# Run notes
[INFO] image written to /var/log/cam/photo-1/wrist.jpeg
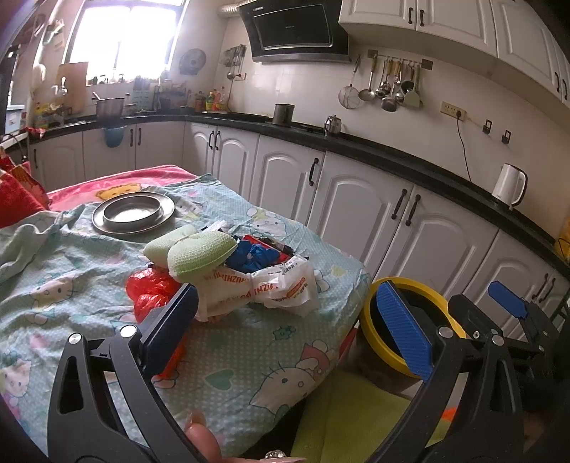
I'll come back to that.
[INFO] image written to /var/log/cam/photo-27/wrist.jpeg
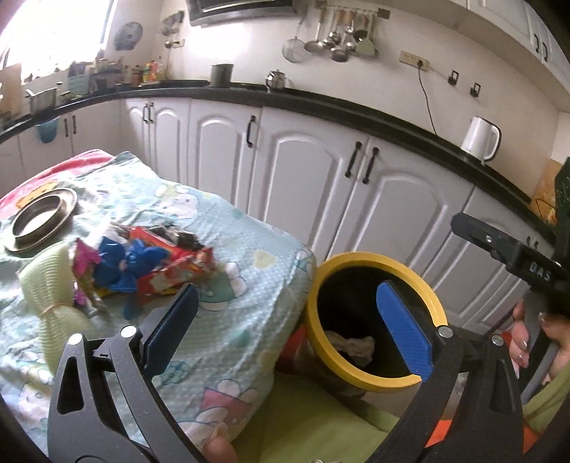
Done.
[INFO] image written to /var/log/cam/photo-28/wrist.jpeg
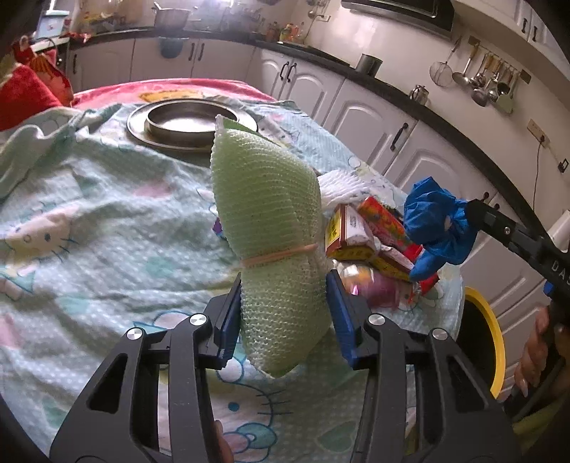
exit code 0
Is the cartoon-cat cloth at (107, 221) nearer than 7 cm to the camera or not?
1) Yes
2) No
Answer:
2
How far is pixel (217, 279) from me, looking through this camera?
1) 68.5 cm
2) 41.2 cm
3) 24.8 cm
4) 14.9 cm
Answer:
4
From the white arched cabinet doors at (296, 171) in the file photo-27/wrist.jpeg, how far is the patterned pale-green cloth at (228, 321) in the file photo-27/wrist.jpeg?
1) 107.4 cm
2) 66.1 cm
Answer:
2
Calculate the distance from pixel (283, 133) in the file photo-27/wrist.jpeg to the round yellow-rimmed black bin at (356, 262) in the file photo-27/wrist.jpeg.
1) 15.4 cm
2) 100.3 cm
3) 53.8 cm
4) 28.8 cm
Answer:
3
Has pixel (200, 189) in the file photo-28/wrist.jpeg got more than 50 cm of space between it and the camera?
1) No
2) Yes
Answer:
1
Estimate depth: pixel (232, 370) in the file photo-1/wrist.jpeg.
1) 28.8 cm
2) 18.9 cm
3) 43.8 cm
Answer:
2
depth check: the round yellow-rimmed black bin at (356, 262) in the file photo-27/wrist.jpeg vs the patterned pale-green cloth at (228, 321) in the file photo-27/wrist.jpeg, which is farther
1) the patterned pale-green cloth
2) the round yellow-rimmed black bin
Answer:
2
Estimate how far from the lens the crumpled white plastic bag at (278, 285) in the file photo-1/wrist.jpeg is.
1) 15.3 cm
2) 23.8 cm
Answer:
2
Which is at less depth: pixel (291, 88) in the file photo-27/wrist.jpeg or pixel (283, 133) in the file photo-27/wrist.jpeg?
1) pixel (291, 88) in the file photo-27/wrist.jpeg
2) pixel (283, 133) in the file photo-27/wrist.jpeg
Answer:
2
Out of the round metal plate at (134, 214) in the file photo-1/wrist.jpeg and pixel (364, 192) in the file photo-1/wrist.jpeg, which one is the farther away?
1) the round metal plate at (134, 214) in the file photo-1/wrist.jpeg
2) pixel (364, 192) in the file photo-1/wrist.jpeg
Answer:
2
